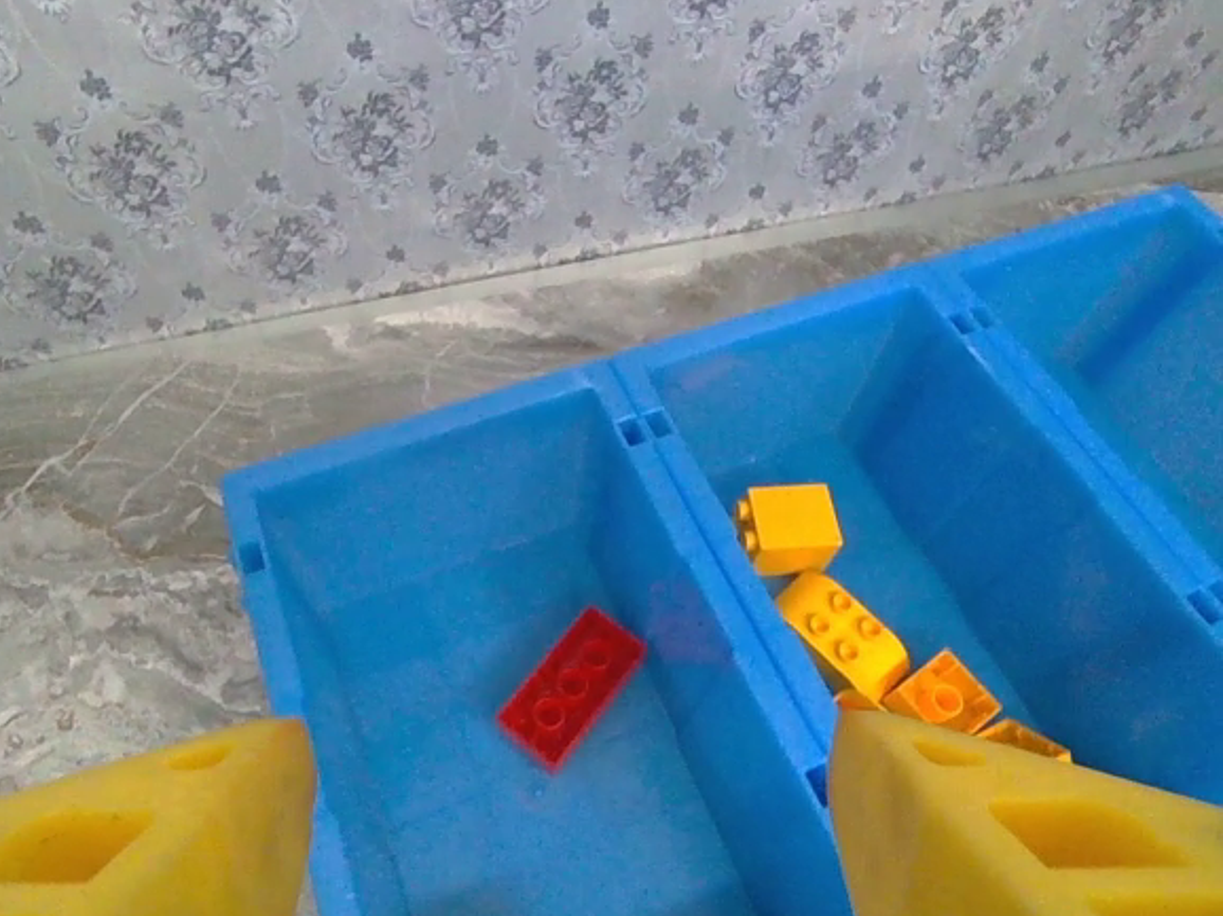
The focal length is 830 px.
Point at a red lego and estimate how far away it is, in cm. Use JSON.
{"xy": [580, 675], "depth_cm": 35.1}
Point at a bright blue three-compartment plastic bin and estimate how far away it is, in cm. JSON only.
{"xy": [1004, 407], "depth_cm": 33.1}
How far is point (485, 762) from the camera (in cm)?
35.1
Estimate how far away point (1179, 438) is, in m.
0.42
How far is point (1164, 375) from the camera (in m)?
0.42
